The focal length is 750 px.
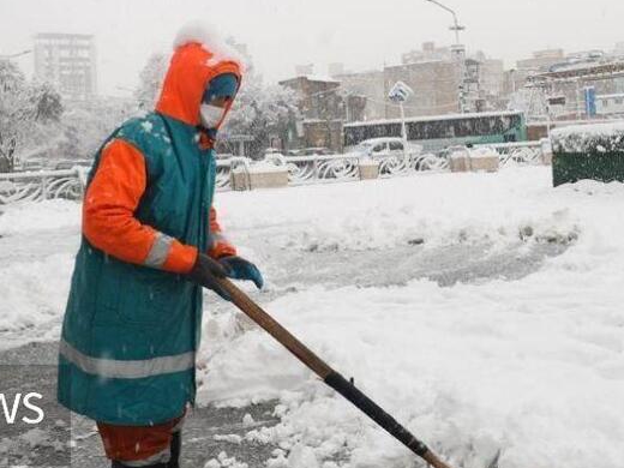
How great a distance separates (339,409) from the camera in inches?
151

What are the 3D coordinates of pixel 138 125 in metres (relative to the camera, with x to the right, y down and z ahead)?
(-0.54, -0.35, 2.39)

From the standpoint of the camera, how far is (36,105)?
185ft

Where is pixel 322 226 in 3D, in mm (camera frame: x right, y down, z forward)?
(167, -128, 10757)

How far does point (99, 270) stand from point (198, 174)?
45 centimetres

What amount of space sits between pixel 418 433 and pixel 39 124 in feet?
192

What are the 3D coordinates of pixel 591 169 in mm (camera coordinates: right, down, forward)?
(5264, -1215, 13614)

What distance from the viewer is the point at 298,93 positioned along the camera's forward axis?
62.9 metres

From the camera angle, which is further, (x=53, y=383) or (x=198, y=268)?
(x=53, y=383)

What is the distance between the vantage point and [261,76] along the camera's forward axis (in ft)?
203

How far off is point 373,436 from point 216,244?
130 centimetres

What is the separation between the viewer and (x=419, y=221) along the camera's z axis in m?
10.5

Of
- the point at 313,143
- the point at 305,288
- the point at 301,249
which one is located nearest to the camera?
the point at 305,288

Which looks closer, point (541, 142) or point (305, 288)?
point (305, 288)

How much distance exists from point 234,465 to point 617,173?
11.5 metres

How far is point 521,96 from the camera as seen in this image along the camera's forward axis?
72135 millimetres

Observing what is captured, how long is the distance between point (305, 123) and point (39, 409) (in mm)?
56107

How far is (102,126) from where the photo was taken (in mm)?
70331

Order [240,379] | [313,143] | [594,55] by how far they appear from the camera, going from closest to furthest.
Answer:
[240,379] → [313,143] → [594,55]

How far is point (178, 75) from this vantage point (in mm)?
2532

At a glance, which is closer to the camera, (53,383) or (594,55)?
(53,383)

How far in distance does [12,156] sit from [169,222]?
50427 mm

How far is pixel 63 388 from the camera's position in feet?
8.21
